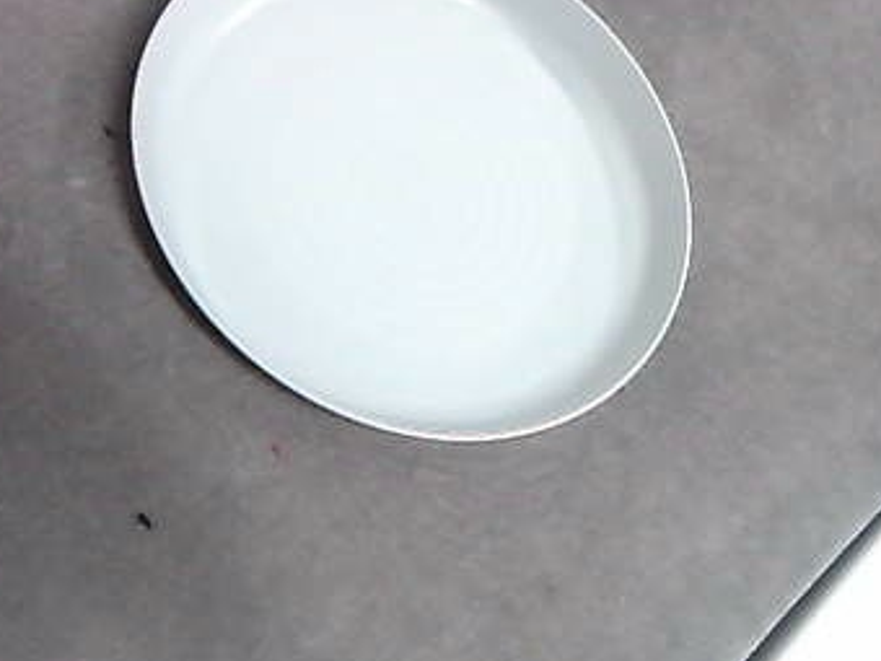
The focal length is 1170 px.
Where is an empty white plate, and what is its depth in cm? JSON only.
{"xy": [410, 169], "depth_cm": 39.3}
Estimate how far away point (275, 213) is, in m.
0.37
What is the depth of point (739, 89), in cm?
46.0
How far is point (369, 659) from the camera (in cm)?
34.3
